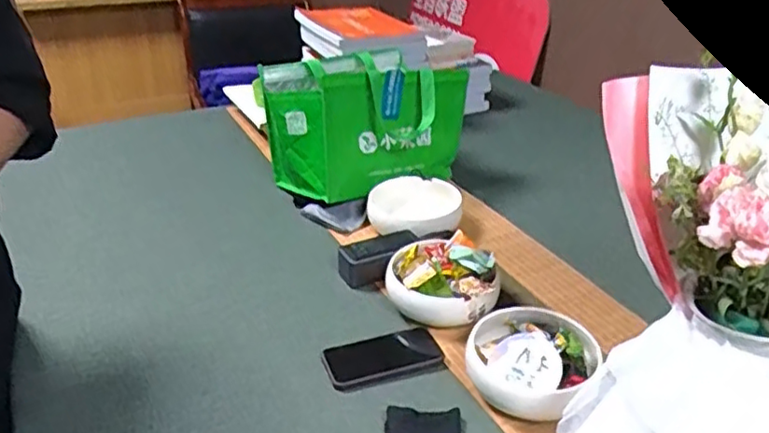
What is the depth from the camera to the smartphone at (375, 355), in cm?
84.3
